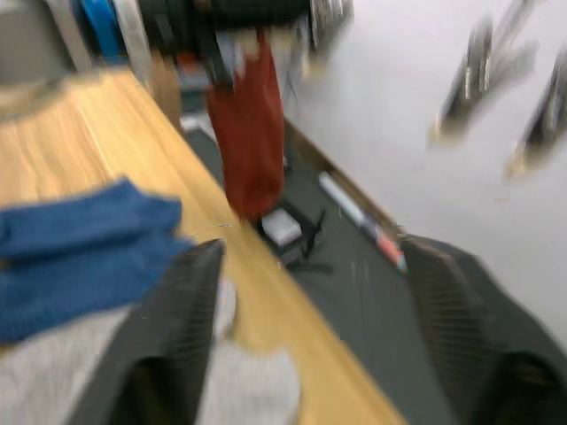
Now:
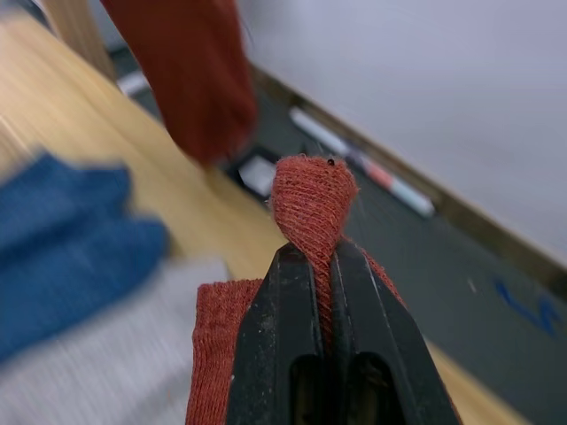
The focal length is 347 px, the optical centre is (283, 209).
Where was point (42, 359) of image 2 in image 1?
[99, 322]
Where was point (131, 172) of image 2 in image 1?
[182, 207]
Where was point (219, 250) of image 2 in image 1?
[232, 277]
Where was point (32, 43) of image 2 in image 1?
[129, 94]
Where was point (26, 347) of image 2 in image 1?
[90, 312]
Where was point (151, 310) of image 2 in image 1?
hidden
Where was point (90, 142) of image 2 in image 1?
[157, 179]
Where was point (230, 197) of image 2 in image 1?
[249, 240]
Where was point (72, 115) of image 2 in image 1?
[147, 155]
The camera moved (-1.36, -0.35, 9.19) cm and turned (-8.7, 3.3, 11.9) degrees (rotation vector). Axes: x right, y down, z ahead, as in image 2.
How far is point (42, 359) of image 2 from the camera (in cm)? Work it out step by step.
Match in image 1: (99, 322)
Lens distortion: small
With the camera's turn undone = (99, 322) rotated by (8.7, -3.3, -11.9) degrees = (104, 305)
Parallax in x = 104 − 42 = 62 px
Pixels from centre = 104 − 283 = -179 px
Depth = (focal length × move right − pixels from centre × move ahead) ÷ parallax = (347 × (-1.36) − (-179) × 9.19) ÷ 62 = (-471.92 − (-1645.01)) ÷ 62 = 1173.09 ÷ 62 = 18.9 cm
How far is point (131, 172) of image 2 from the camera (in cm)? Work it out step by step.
Match in image 1: (182, 207)
Lens distortion: small
With the camera's turn undone = (182, 207) rotated by (8.7, -3.3, -11.9) degrees = (155, 177)
Parallax in x = 155 − 131 = 24 px
Pixels from centre = 155 − 283 = -128 px
Depth = (focal length × move right − pixels from centre × move ahead) ÷ parallax = (347 × (-1.36) − (-128) × 9.19) ÷ 24 = (-471.92 − (-1176.32)) ÷ 24 = 704.4 ÷ 24 = 29.3 cm
